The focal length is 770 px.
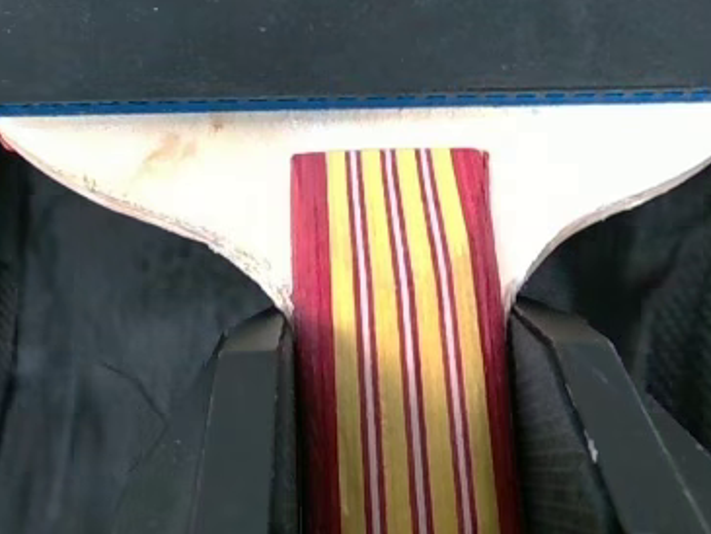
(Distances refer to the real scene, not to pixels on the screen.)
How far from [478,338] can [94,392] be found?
0.08m

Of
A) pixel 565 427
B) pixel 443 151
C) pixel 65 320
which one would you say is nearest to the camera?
pixel 565 427

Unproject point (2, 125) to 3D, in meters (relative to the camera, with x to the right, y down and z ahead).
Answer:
(-0.048, -0.019, 0.102)

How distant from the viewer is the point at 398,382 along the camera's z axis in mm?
82

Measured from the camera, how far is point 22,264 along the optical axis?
14.4 centimetres

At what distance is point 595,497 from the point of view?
6.4 cm

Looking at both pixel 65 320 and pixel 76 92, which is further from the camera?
pixel 65 320

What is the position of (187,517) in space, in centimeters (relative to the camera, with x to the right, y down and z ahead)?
(-1.3, 2.0, 6.2)

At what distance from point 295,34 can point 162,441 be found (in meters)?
0.06

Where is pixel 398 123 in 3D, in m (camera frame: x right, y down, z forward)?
(0.006, -0.019, 0.103)

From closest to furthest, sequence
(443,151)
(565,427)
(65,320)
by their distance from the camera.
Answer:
(565,427) → (443,151) → (65,320)

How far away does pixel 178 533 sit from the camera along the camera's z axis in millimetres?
61

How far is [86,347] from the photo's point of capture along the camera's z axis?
13.7 cm

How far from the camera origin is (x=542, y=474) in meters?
0.08

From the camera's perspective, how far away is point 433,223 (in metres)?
0.09

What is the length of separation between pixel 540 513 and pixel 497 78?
0.06 m

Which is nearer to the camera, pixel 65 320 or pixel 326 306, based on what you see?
pixel 326 306

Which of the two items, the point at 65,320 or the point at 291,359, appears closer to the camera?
the point at 291,359

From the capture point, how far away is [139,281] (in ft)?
0.46

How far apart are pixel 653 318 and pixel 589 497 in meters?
0.06

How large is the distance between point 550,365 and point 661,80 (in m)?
0.05

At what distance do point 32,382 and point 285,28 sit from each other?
78mm

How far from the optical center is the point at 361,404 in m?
0.08
